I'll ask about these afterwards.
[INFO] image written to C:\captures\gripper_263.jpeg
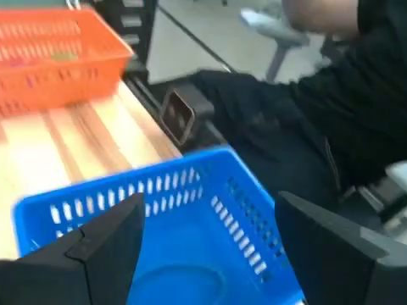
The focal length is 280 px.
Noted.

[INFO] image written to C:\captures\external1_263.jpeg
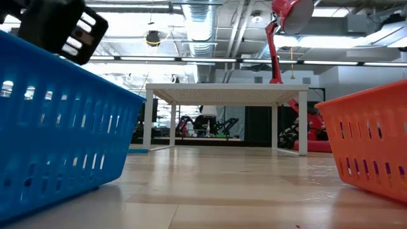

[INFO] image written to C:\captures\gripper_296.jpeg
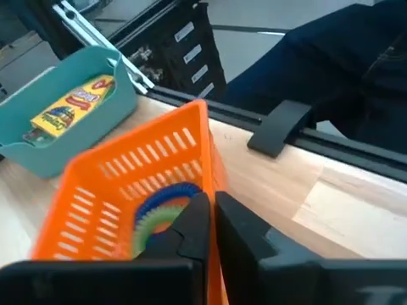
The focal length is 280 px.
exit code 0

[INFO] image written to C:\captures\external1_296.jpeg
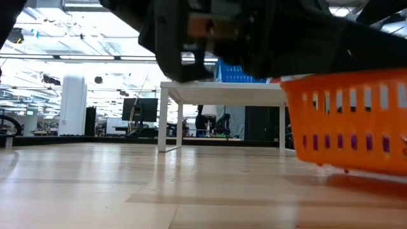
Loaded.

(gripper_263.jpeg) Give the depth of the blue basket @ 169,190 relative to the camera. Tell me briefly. Close to 8.3 inches.
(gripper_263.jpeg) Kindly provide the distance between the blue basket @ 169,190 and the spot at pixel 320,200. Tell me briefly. Roughly 18.9 inches.
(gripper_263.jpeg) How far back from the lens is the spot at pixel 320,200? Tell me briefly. I'd estimate 23.5 inches.
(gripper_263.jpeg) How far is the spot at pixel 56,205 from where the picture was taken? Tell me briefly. Its depth is about 6.2 inches.
